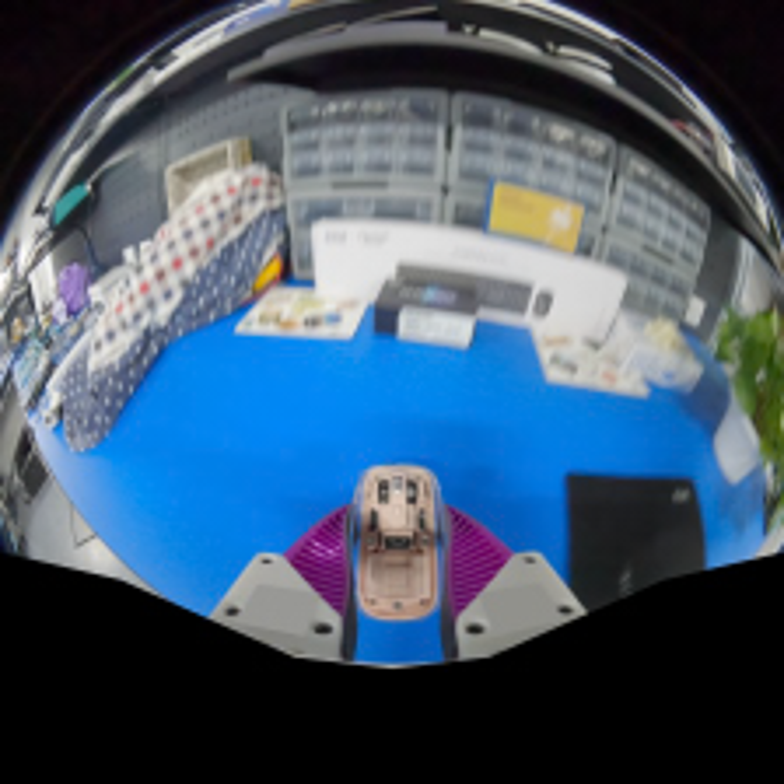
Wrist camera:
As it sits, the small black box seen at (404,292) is 5.5 centimetres tall.
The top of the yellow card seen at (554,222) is 22.0 centimetres above the table.
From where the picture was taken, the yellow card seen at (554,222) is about 35.3 centimetres away.
